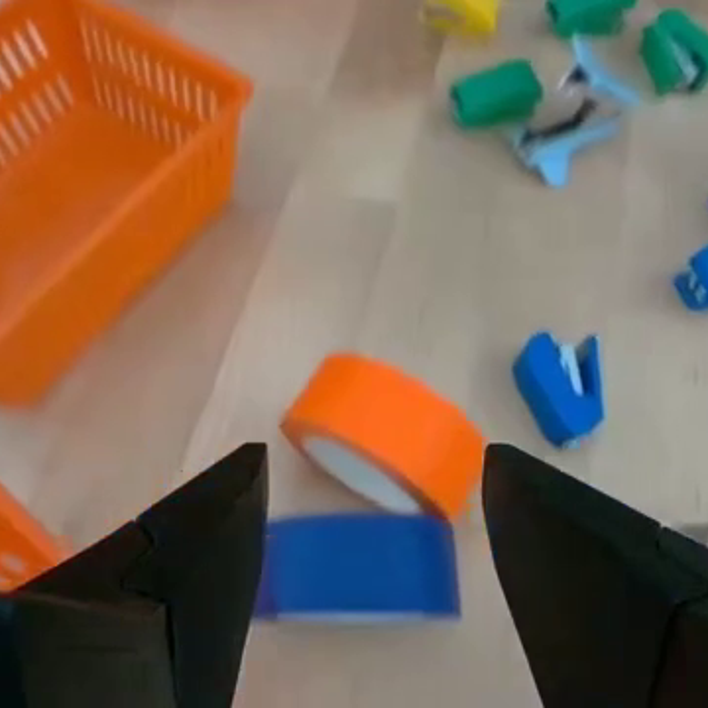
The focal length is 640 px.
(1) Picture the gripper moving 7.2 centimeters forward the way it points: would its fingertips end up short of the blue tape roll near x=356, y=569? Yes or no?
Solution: no
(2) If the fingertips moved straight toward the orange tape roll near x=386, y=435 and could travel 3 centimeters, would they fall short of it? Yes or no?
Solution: yes
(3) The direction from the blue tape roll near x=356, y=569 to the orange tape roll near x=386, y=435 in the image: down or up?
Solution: up
